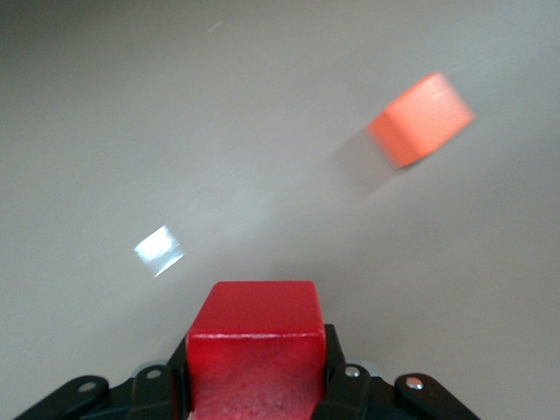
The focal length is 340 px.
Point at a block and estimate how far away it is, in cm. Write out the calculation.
Location: (257, 346)
Opposite edges: (186, 350), (325, 350)
Apparent size = 325 - 186 = 139 px
Actual size ≈ 4.9 cm
Depth = focal length × actual size / apparent size = 340 × 4.9 / 139 = 12.0 cm
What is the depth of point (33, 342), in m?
0.258
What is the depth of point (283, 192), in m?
0.295
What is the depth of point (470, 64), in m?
0.332
